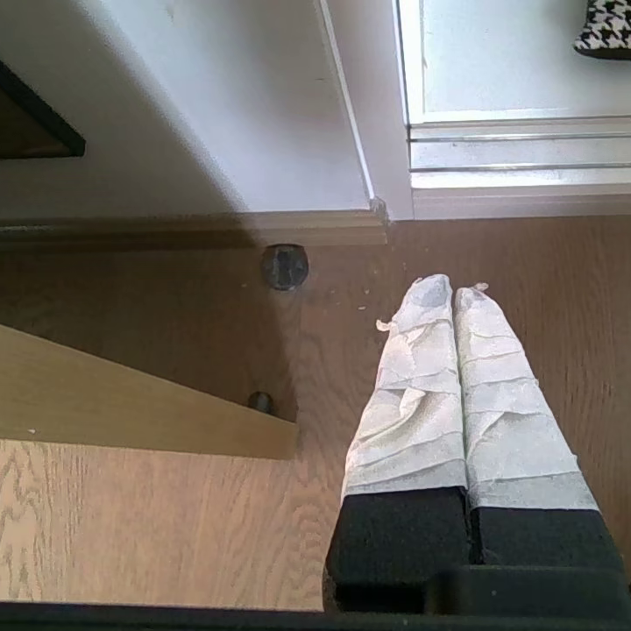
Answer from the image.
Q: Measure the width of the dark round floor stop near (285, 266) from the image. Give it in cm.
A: around 6.3 centimeters
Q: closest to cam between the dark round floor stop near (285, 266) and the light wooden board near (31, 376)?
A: the light wooden board
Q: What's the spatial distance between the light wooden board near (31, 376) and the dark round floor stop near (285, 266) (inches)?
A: around 20.5 inches
